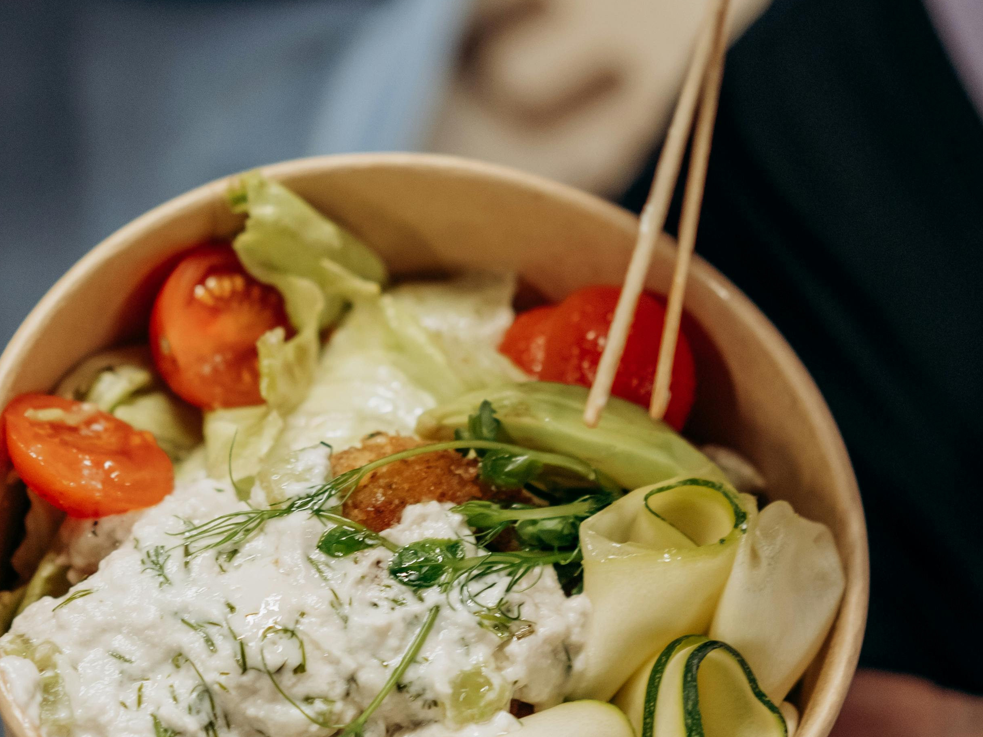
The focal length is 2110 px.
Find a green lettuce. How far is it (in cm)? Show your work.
Location: (299, 279)
Edge pixels: (285, 184), (309, 390)
Apparent size = sqrt((309 - 285)**2 + (390 - 184)**2) = 207 px
True size ~ 3.5 cm
Distance from the camera = focal length * true size / apparent size = 2110 * 3.5 / 207 = 35.7 cm
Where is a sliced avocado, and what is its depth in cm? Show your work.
Location: (573, 437)
Edge pixels: (442, 403), (721, 473)
Apparent size = sqrt((721 - 442)**2 + (473 - 403)**2) = 288 px
True size ~ 4.5 cm
Distance from the camera = focal length * true size / apparent size = 2110 * 4.5 / 288 = 33.0 cm
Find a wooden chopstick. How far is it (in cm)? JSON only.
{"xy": [707, 46], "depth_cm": 30.5}
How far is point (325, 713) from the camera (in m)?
0.311
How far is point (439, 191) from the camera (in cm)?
37.0
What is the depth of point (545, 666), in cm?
32.1
